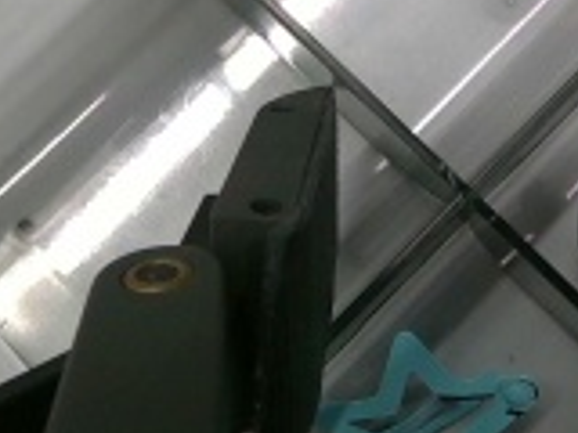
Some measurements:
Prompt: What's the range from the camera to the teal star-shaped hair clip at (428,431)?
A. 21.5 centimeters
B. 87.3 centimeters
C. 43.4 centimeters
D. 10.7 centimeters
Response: D

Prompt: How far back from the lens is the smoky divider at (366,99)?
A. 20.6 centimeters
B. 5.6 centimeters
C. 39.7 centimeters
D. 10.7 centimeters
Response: D

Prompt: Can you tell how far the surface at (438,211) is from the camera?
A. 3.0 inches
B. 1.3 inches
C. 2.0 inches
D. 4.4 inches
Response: D

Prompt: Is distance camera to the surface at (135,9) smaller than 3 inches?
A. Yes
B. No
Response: B

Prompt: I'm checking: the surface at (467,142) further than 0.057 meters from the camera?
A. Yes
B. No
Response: A

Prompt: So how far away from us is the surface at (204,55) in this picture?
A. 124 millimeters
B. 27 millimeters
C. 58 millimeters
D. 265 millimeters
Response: A

